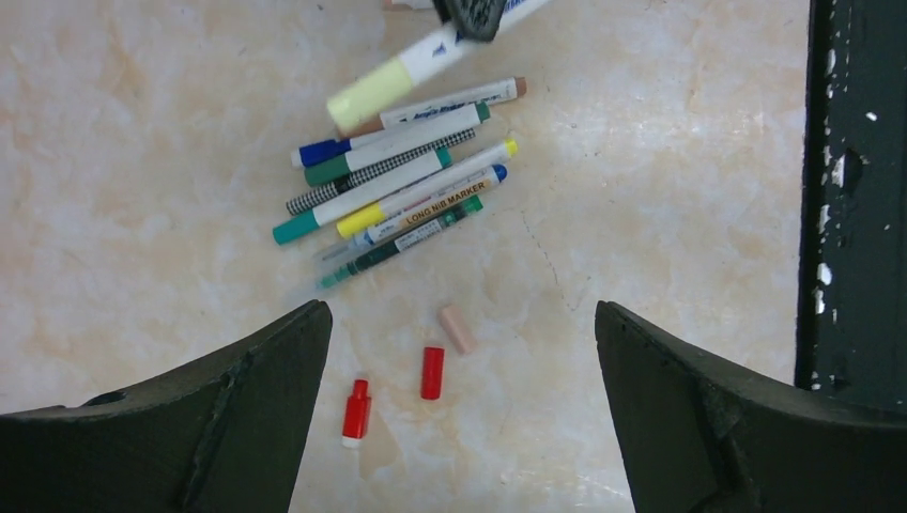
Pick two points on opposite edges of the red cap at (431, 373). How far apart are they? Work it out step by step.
Real size ≈ 3.1 cm
Edges: (430, 399), (434, 347)
Apparent size = sqrt((434 - 430)^2 + (399 - 347)^2) = 52 px
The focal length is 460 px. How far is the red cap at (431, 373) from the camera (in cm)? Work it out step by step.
Distance = focal length * real size / apparent size = 460 * 3.1 / 52 = 27.4 cm
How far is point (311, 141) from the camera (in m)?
0.305
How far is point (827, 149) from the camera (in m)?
0.265
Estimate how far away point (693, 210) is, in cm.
27.4
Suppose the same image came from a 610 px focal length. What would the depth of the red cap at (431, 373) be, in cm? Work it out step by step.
Distance = focal length * real size / apparent size = 610 * 3.1 / 52 = 36.4 cm
